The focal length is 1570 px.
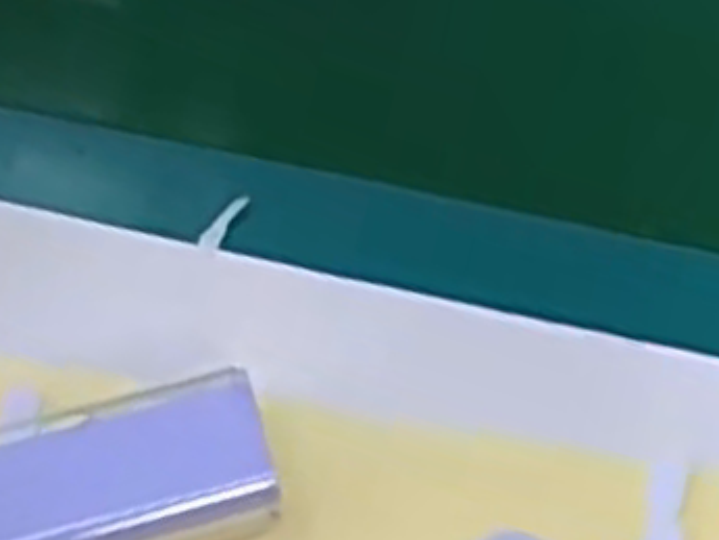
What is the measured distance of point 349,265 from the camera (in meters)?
0.440

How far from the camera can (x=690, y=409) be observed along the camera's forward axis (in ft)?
1.364

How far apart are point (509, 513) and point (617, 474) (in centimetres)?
3.0

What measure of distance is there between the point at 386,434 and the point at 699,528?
8.2 cm

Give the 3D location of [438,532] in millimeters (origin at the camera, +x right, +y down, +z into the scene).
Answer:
(20, 67, 405)

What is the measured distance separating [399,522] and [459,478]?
0.019 metres

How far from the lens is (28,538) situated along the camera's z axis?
377 millimetres

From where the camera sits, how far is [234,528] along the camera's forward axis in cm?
39.9

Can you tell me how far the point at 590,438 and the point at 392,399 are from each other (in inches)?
2.07

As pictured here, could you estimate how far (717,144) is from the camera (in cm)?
46.7

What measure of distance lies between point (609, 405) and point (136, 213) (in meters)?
0.145

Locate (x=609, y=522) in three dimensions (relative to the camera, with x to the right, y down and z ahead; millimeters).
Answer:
(64, 64, 403)

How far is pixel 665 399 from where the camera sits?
0.418 metres

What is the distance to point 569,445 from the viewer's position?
41.2 cm

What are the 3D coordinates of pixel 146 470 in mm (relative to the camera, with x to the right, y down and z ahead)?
(-53, 49, 394)

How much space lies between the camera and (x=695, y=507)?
0.402 meters

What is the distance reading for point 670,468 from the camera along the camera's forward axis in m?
0.408
